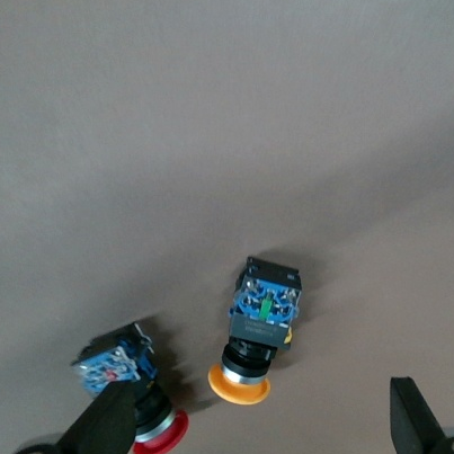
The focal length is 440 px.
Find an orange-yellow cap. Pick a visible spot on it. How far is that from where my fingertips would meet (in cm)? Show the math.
Where the fingertips would meet: pixel (262, 387), depth ≈ 16.4 cm
Orange-yellow cap: pixel (241, 394), depth ≈ 25.2 cm
Ahead = object depth − fingertip depth = 25.2 − 16.4 = 8.8 cm
Right of the fingertips ≈ -1.8 cm
Down from the fingertips ≈ 3.7 cm
Total distance = √(ahead² + right² + down²) = √(8.8² + (-1.8)² + 3.7²) = 9.7 cm
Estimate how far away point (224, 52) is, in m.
0.223
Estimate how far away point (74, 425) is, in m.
0.118
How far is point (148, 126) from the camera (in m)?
0.234
